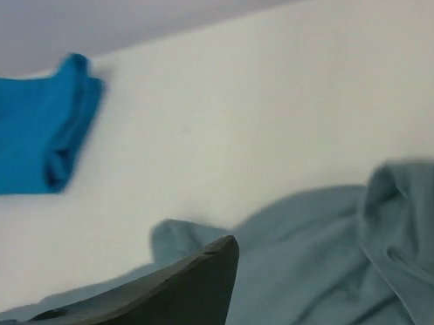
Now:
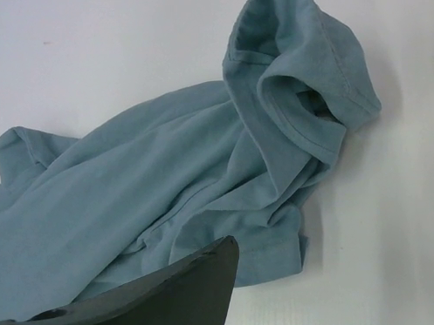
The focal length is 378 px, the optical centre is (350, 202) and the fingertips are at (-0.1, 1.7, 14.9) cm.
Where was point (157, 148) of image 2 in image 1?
[294, 256]
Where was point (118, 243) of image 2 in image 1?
out of view
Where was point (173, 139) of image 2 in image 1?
[307, 251]
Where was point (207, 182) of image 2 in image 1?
[338, 296]
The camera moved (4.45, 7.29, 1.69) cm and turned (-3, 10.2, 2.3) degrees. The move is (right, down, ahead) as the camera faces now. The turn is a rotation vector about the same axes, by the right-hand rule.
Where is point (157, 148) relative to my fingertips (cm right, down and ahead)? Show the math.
Match in image 1: (294, 256)
Lens distortion: small
With the camera's turn undone = (294, 256) rotated by (3, -10.2, -2.3) degrees = (225, 241)
Parallax in y = 241 − 148 = 93 px
Pixels from centre = 241 − 202 = 39 px
Depth = (focal length × move down − pixels from centre × move ahead) ÷ parallax = (378 × 7.29 − 39 × 1.69) ÷ 93 = (2755.62 − 65.91) ÷ 93 = 2689.71 ÷ 93 = 28.9 cm
Right of the camera = (x − centre x) × depth ÷ focal length = (157 − 350) × 28.9 ÷ 378 = -14.8 cm
Down from the camera = (y − centre y) × depth ÷ focal length = (148 − 202) × 28.9 ÷ 378 = -4.1 cm
From the fingertips = (right, down, depth) − fingertips = (-14.8, -4.1, 28.9) − (-0.1, 1.7, 14.9) = (-14.7, -5.8, 14.0) cm
Would closing now pinch that exact spot? no
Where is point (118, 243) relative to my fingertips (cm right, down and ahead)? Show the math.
Match in image 1: out of view, so can't triangulate
Depth ≈ 26.5 cm
Right of the camera = (x − centre x) × depth ÷ focal length = (118 − 350) × 26.5 ÷ 378 = -16.3 cm
Down from the camera = (y − centre y) × depth ÷ focal length = (243 − 202) × 26.5 ÷ 378 = 2.9 cm
From the fingertips = (right, down, depth) − fingertips = (-16.3, 2.9, 26.5) − (-0.1, 1.7, 14.9) = (-16.2, 1.2, 11.6) cm
Would closing now pinch that exact spot? no
